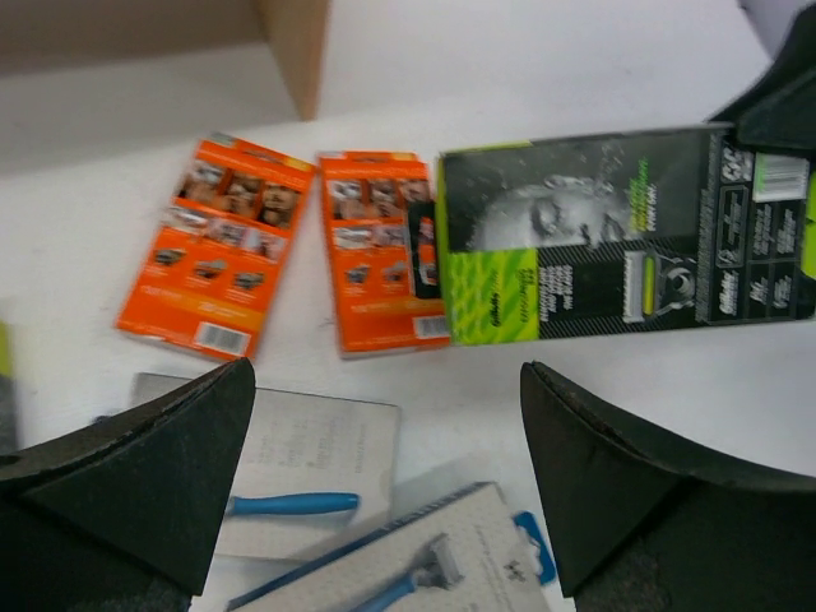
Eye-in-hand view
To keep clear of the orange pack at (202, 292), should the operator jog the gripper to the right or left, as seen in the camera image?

right

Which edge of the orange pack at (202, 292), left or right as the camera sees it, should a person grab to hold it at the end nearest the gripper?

right

